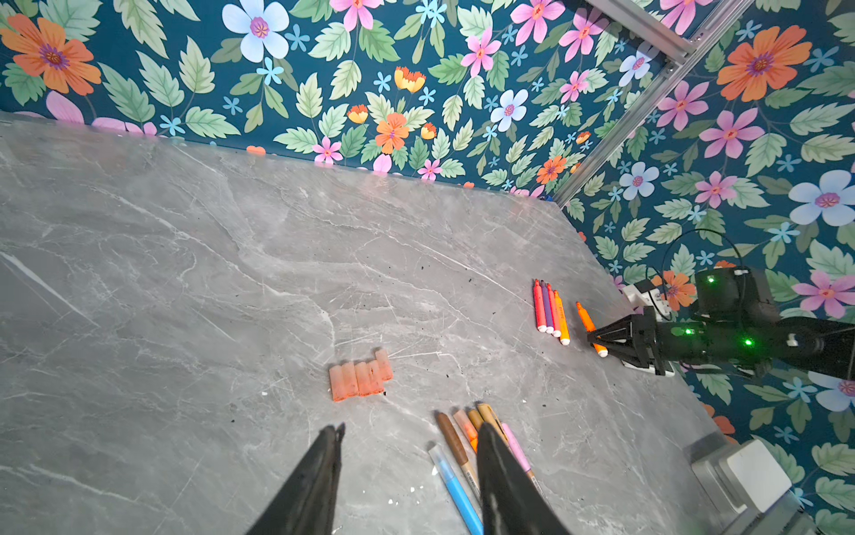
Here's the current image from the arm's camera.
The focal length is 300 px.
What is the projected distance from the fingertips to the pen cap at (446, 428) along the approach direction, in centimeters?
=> About 18.5 centimeters
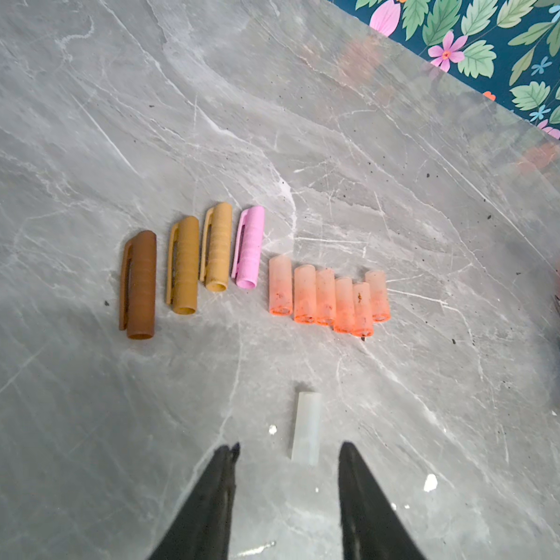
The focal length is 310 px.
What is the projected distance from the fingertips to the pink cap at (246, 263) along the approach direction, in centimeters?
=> About 12.3 centimeters
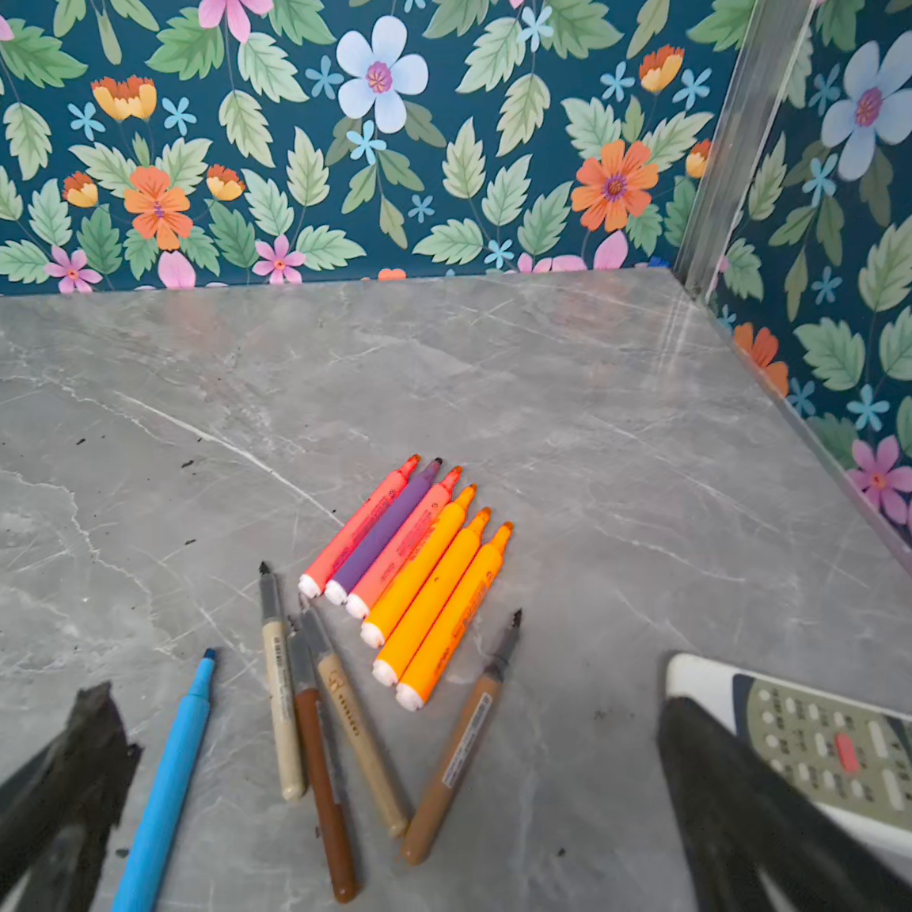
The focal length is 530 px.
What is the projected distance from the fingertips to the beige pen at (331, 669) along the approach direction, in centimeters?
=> About 13.4 centimeters
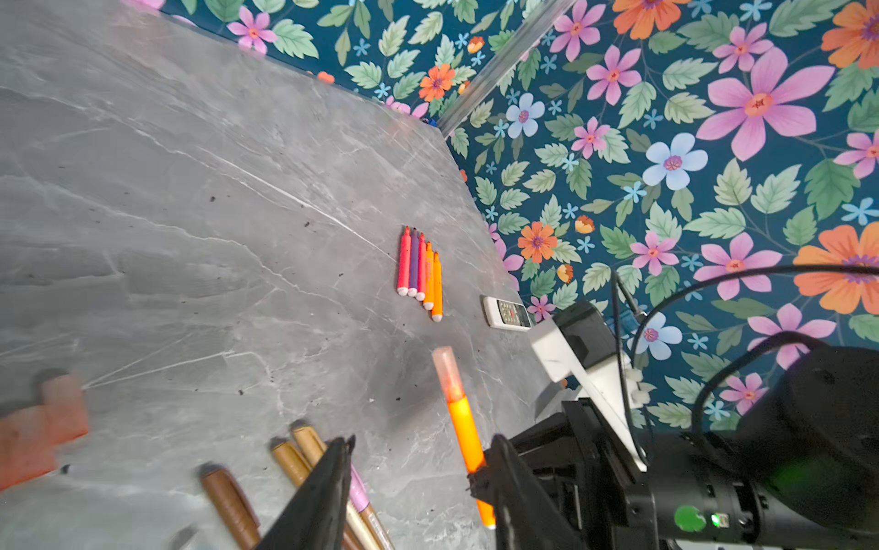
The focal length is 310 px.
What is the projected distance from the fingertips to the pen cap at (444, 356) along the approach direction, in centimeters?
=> About 11.0 centimeters
